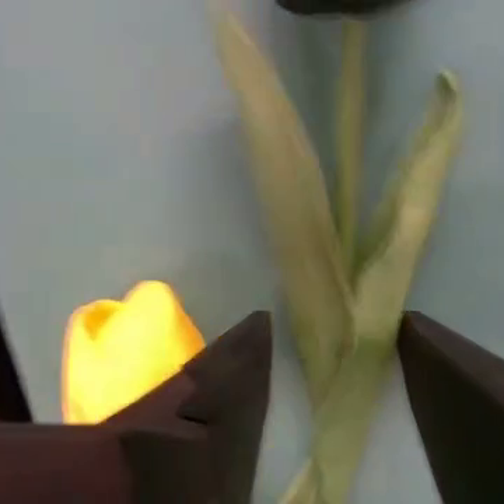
- Could you work out how far sideways the hand must move to line up with the yellow tulip? Use inches. Positive means right.
= -1.9
